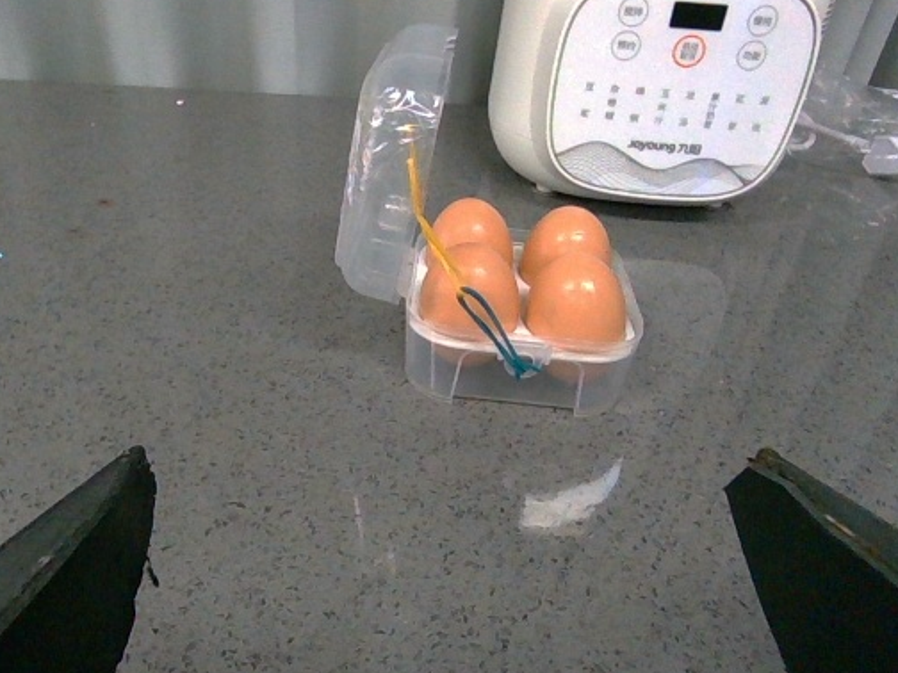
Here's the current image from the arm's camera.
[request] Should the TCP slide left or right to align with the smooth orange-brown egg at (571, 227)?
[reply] right
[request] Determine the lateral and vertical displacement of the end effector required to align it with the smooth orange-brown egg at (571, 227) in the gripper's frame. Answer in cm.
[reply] right by 8.0 / down by 5.6
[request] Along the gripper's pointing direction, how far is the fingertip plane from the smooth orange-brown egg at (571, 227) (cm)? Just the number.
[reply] 23.1
